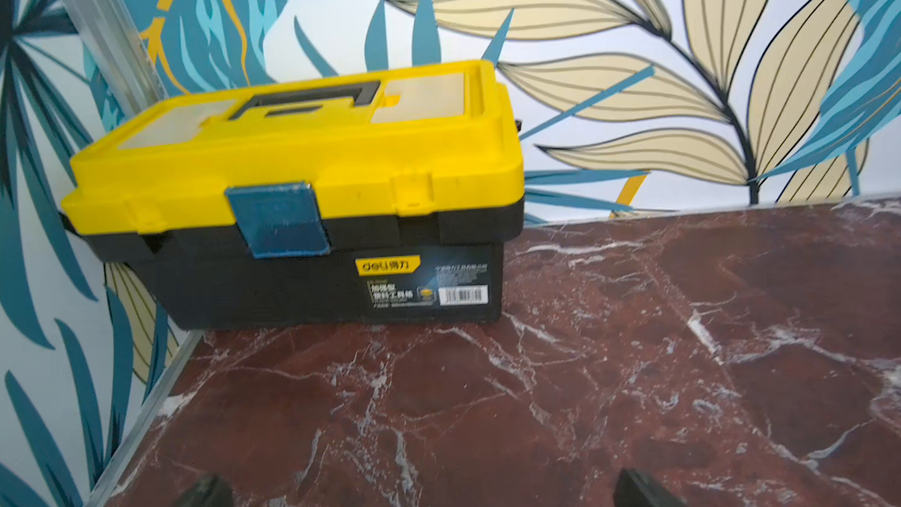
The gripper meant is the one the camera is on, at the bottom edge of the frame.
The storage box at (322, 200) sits 21.9 centimeters from the gripper's fingertips.
